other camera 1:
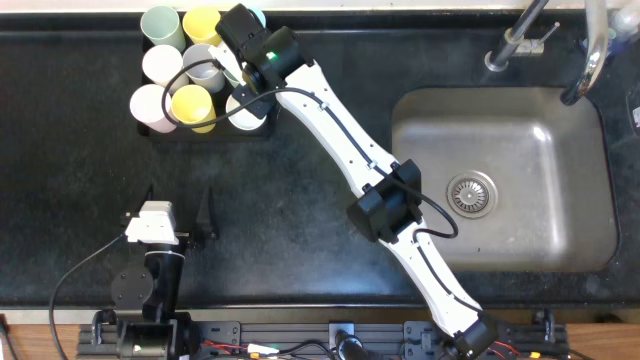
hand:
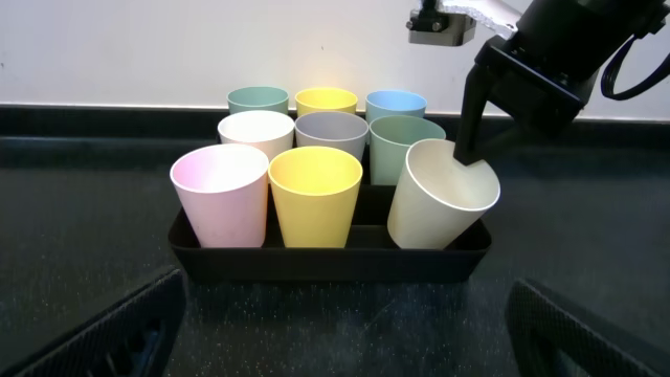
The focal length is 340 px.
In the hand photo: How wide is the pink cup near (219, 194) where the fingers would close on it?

65 mm.

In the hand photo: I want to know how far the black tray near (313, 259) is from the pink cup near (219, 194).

88 mm.

